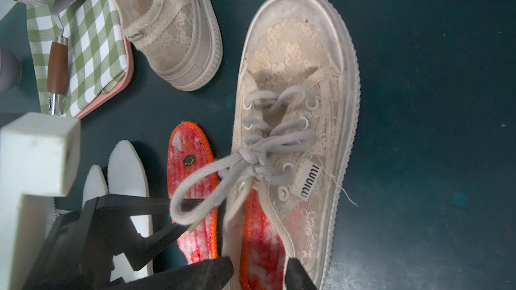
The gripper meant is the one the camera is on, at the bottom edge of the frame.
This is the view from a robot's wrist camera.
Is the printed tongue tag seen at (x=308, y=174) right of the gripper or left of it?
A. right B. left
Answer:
A
